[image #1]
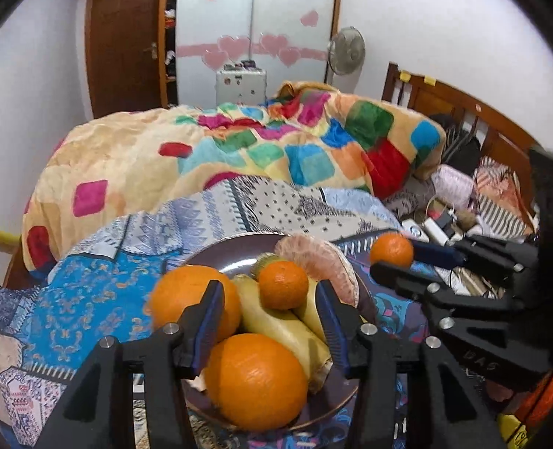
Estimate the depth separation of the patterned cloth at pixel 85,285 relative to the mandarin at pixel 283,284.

by 3.4 cm

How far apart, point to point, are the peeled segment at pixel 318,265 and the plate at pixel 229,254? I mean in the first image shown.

That's roughly 9.3 cm.

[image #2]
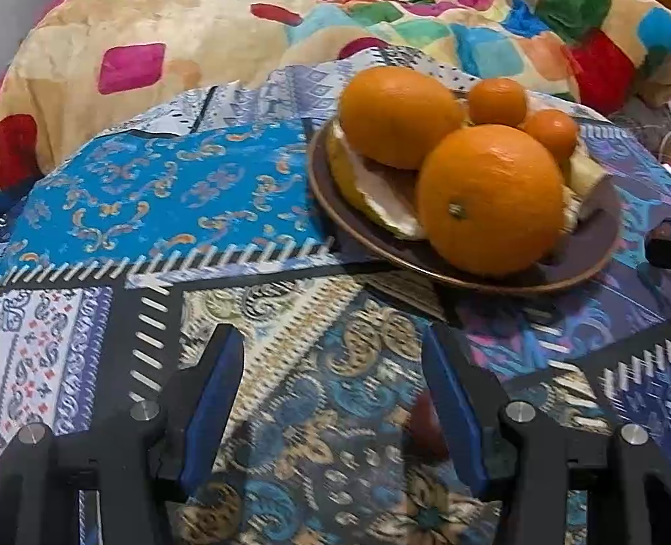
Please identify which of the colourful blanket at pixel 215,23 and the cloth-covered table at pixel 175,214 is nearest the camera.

Going with the cloth-covered table.

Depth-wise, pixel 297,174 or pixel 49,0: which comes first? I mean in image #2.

Pixel 297,174 is in front.

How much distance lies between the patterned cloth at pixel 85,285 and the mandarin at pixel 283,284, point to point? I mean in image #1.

Straight line: 23.0 cm.

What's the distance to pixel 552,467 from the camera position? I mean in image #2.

Its depth is about 6.1 cm.

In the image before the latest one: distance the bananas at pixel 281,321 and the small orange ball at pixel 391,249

I get 9.3 cm.

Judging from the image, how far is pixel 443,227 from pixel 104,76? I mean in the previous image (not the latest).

Best guess: 290.7 cm.

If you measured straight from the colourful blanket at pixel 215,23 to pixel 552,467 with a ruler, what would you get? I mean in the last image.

roughly 58.4 cm

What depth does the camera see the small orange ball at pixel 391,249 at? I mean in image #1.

Its depth is about 14.0 cm.

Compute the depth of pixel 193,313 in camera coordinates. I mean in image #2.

About 18.0 cm.

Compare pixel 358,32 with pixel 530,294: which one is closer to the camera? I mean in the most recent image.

That's pixel 530,294.

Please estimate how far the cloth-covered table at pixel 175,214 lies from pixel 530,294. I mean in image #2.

Around 19.0 cm, point to point.

